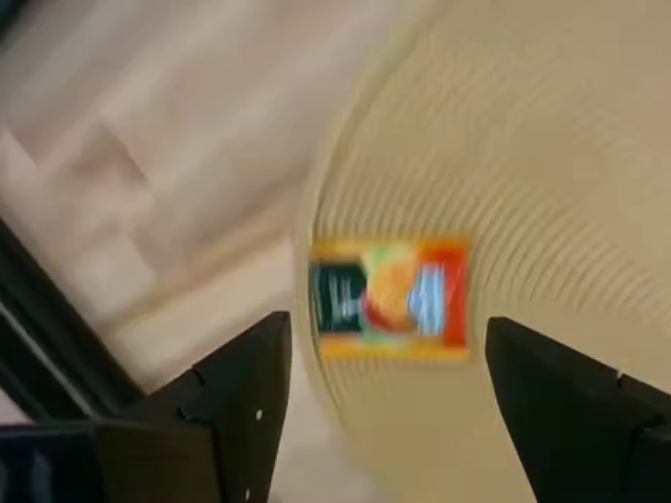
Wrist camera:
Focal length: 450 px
(1) the depth at pixel (411, 144)?
a) 0.441 m
b) 0.930 m
c) 0.209 m
Solution: c)
(2) Report the depth value at pixel (572, 303).
a) 0.110 m
b) 0.212 m
Solution: b)
(3) Depth ordering question: pixel (327, 344) in front of pixel (640, 242) relative to the camera?
a) Yes
b) No
Solution: b)
(4) Pixel (295, 62) and pixel (319, 458): which of them is farther from the lens?
a) pixel (295, 62)
b) pixel (319, 458)
Solution: b)
